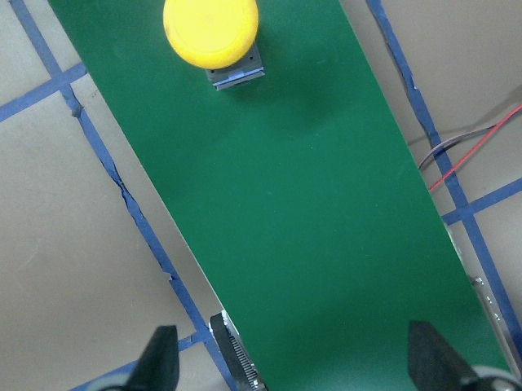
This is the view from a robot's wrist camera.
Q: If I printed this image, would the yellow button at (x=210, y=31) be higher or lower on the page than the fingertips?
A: higher
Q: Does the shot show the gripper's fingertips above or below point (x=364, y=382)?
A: above
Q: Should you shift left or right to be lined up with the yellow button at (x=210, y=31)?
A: left
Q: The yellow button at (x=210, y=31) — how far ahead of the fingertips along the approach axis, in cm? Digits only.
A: 0.8
